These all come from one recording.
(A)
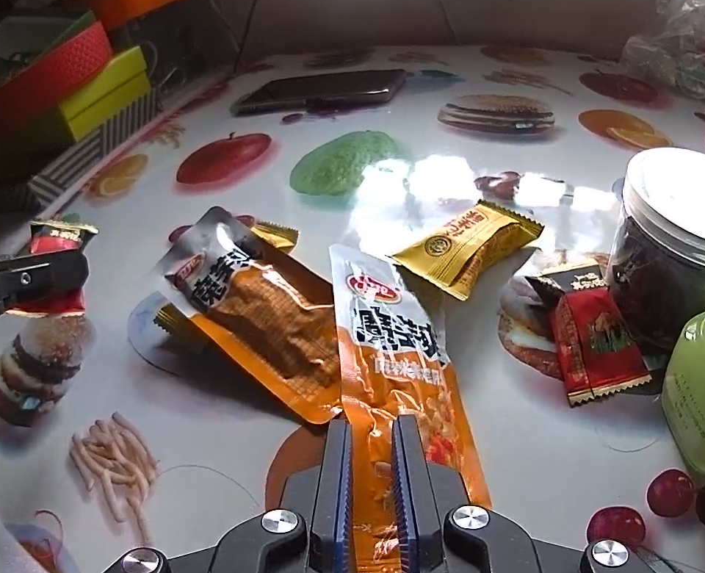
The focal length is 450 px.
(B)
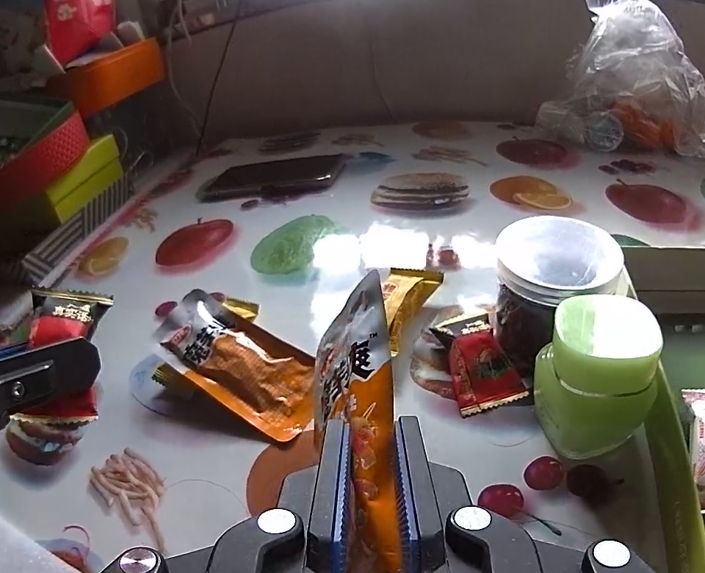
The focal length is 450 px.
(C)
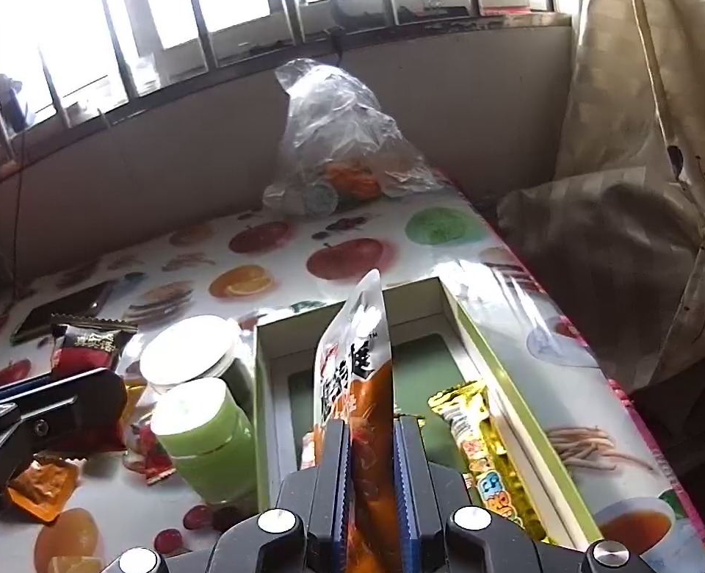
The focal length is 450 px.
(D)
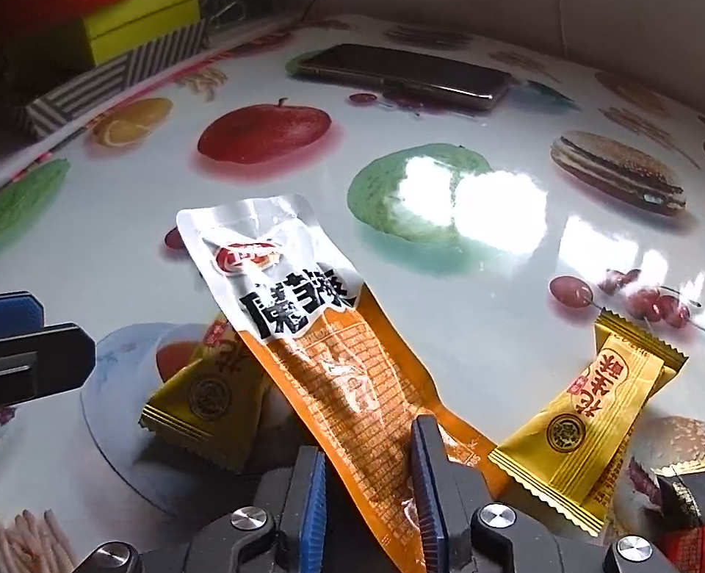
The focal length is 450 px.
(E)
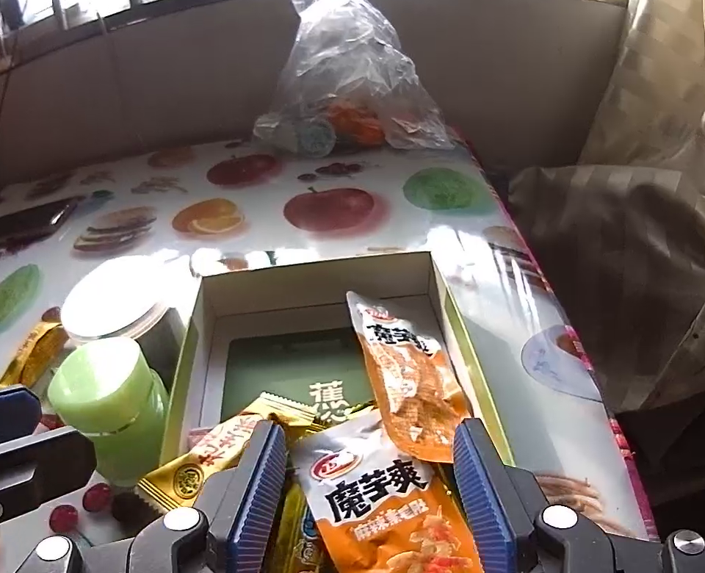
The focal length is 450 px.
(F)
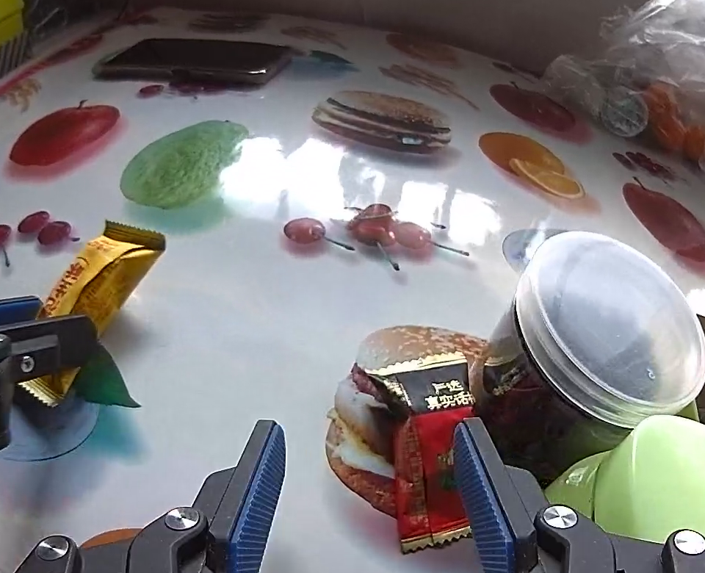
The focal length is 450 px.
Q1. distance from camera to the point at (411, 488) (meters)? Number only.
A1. 0.130

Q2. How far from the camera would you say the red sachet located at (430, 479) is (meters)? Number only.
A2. 0.131

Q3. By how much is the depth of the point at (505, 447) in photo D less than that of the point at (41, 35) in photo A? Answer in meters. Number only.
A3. 0.289

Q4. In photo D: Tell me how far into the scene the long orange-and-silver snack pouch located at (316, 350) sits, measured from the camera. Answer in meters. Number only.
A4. 0.114

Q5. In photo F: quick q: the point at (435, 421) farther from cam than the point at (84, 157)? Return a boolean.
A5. false

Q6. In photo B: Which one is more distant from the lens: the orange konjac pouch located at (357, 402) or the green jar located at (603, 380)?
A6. green jar

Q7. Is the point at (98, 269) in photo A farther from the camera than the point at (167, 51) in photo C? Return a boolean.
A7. false

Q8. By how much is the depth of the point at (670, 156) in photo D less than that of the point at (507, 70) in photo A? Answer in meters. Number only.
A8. 0.147

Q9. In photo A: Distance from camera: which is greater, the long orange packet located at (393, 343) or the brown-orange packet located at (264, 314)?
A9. brown-orange packet

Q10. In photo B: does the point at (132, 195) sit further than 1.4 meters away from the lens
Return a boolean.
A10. false

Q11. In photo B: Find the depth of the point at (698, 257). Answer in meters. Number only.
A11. 0.232

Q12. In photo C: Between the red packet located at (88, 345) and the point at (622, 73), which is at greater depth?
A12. point at (622, 73)

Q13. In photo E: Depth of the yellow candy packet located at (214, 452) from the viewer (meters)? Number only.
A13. 0.164

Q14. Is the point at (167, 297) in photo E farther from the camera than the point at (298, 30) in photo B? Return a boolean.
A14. false

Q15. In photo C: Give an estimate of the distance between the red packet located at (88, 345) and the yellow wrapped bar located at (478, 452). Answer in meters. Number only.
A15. 0.190

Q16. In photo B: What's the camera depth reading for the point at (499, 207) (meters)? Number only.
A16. 0.379

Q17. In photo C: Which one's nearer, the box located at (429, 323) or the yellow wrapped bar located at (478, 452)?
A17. yellow wrapped bar

